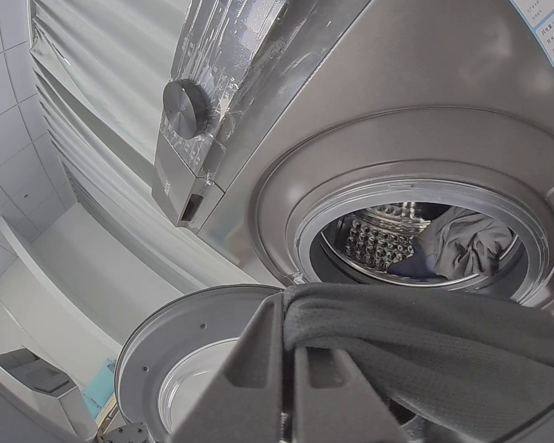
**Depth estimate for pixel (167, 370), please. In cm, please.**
That's 34.8 centimetres.

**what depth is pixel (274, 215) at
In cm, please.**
Depth: 30.6 centimetres.

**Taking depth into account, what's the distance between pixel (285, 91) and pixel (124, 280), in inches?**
Just about 168.9 inches.

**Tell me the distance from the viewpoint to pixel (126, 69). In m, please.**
That's 0.885 metres.

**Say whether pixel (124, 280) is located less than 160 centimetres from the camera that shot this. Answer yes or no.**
no

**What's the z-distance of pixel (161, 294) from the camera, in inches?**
Depth: 144.5 inches.

